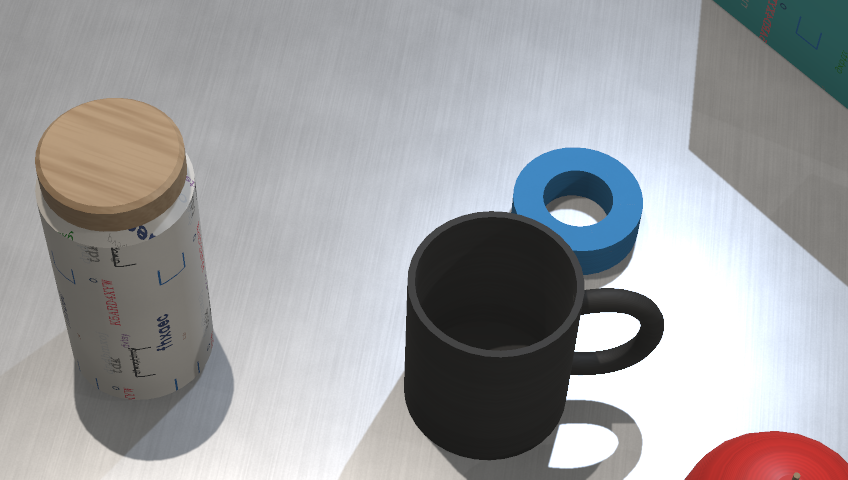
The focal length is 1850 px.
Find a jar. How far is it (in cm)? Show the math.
Position in the image: (126, 246)
Endpoints: (51, 263), (201, 233)
Size in pixels = √((201 − 51)² + (263 − 233)²) = 153 px
True size ≈ 6.0 cm
Depth = focal length × true size ÷ size in pixels = 1850 × 6.0 ÷ 153 = 72.5 cm
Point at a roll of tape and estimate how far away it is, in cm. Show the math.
Position in the image: (593, 185)
Endpoints: (533, 159), (633, 245)
Size in pixels = √((633 − 533)² + (245 − 159)²) = 132 px
True size ≈ 6.1 cm
Depth = focal length × true size ÷ size in pixels = 1850 × 6.1 ÷ 132 = 85.5 cm
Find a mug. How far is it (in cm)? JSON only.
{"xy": [502, 308], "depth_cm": 80.8}
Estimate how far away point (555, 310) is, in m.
0.78
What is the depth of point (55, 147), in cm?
69.9
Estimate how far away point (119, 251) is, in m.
0.70
